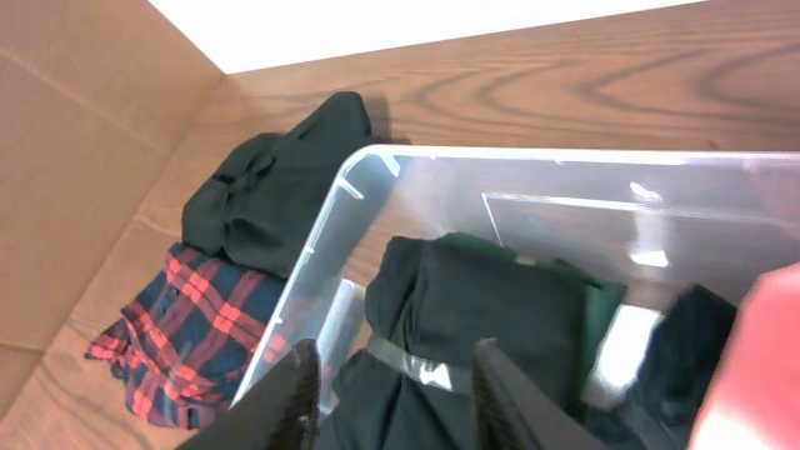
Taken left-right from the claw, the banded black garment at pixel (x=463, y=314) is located 0.039 metres to the right.
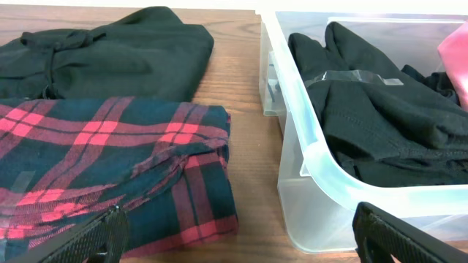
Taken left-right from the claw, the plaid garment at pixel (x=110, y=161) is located 0.107 metres to the left.
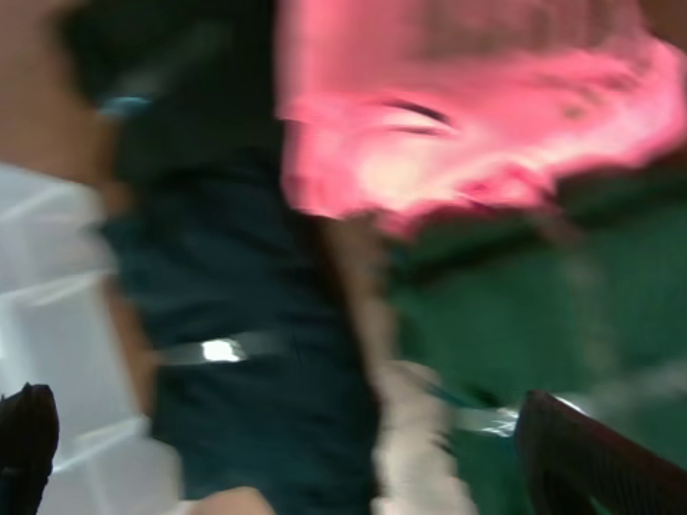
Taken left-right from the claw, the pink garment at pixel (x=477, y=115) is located 0.082 metres to the right.
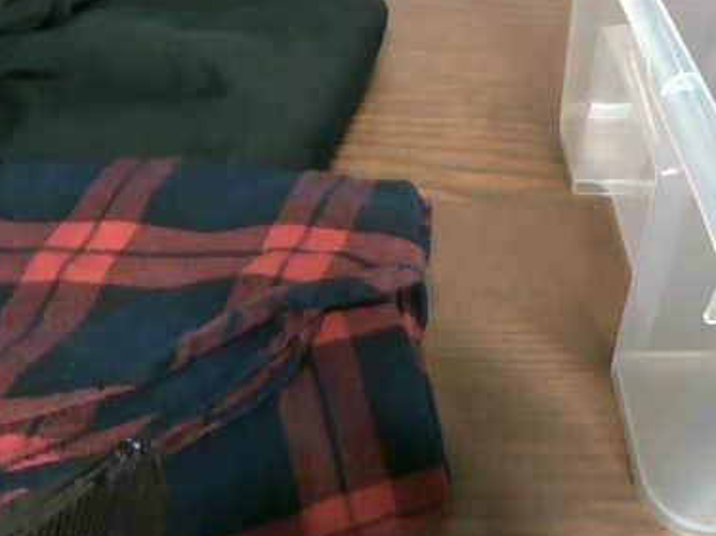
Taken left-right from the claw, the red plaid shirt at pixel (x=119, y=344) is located 0.104 metres to the left.
